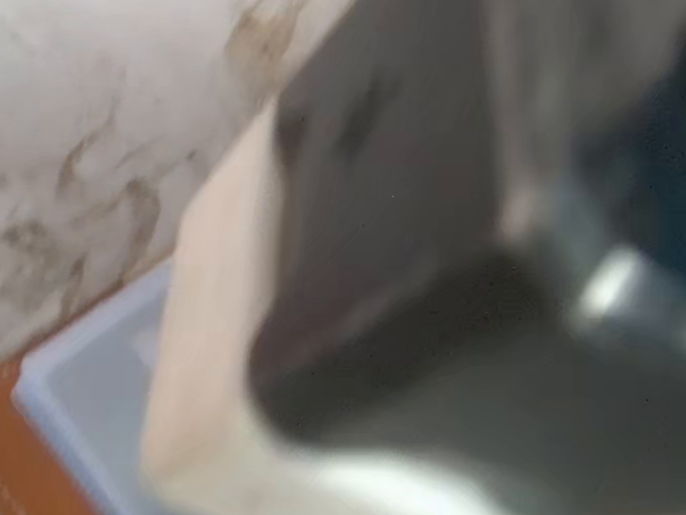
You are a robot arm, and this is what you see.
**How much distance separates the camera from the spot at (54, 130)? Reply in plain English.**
The depth of the spot at (54, 130) is 0.194 m.

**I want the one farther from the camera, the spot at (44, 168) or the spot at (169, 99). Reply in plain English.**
Of the spot at (44, 168) and the spot at (169, 99), the one sitting further away is the spot at (169, 99).

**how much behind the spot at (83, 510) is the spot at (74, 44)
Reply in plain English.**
The camera's distance to the spot at (74, 44) is greater than its distance to the spot at (83, 510) by 0.062 m.

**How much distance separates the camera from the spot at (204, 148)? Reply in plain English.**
The camera is separated from the spot at (204, 148) by 0.217 m.

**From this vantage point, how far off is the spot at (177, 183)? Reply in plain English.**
The depth of the spot at (177, 183) is 0.207 m.

